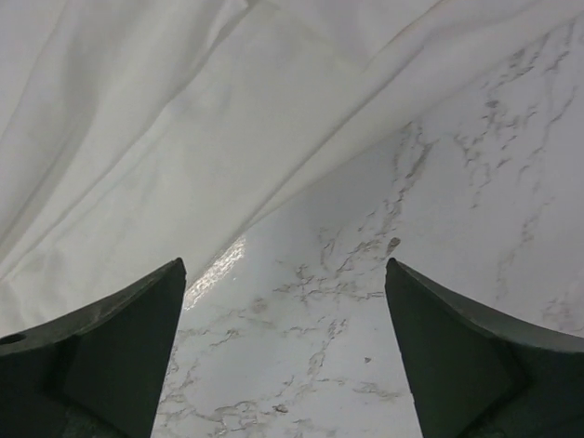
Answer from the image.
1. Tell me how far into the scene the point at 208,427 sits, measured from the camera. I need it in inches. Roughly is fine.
Approx. 12 in
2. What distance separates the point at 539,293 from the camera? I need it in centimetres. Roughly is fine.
Approx. 27 cm
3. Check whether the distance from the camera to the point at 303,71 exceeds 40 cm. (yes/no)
No
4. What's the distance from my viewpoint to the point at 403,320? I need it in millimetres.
Approx. 128 mm
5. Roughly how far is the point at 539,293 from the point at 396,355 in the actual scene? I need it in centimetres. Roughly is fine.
Approx. 12 cm
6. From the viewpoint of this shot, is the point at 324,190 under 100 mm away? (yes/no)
No
